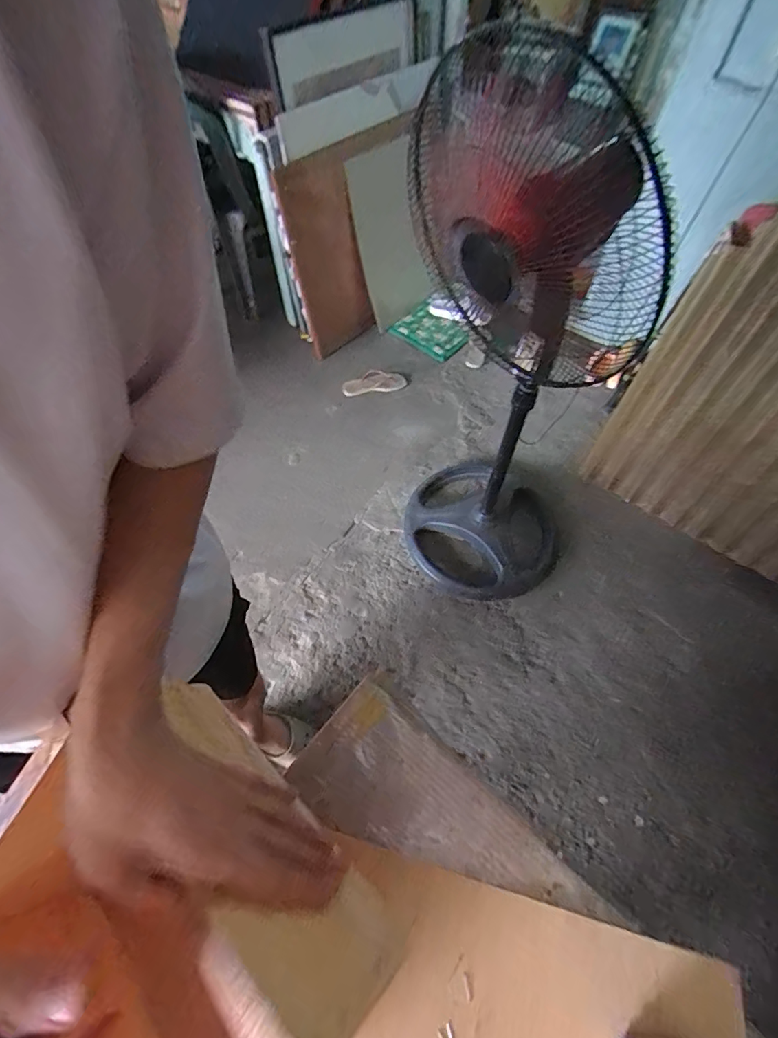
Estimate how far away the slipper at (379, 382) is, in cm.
185.9
